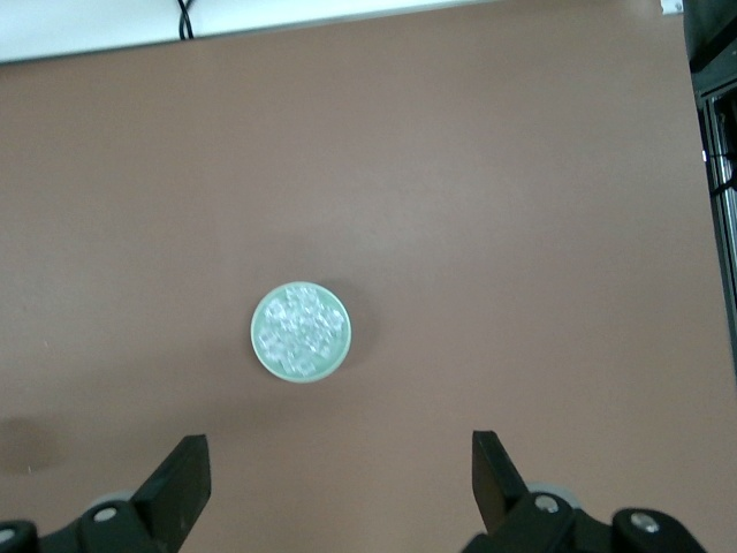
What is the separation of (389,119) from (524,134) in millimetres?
207

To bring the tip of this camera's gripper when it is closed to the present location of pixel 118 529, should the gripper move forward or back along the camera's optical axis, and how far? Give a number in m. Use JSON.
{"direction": "back", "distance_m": 0.066}

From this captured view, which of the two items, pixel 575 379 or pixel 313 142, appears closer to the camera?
pixel 313 142

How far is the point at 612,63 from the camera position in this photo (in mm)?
684

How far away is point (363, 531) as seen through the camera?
2.204 feet

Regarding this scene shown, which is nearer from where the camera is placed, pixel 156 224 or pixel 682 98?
pixel 156 224

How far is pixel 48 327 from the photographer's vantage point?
0.63 metres

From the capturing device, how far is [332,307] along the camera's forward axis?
62.5 centimetres

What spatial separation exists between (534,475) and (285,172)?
60.1 cm

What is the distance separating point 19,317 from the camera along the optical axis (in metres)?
0.62

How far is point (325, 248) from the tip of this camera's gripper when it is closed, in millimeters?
506

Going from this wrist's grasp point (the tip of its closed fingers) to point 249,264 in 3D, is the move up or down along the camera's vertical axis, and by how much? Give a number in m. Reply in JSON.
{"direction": "up", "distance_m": 0.080}

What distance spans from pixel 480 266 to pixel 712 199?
0.41 meters

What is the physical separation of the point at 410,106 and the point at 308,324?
35.4 centimetres

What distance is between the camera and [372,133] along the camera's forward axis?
658mm

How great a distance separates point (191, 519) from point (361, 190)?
564mm

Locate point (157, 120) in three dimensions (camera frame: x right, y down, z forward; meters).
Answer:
(-0.306, -0.226, 0.632)

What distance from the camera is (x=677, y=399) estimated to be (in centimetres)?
70.8

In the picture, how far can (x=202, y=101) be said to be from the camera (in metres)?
0.64

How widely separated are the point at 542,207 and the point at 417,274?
220mm

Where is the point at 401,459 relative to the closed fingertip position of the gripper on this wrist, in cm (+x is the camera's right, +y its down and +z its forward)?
(5.7, 21.4, 51.0)

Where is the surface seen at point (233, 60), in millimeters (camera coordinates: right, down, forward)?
(-199, -315, 639)

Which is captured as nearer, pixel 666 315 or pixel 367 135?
pixel 367 135

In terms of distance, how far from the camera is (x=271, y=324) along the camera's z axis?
617 mm

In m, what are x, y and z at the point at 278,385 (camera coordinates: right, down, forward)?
(-0.137, 0.157, 0.655)
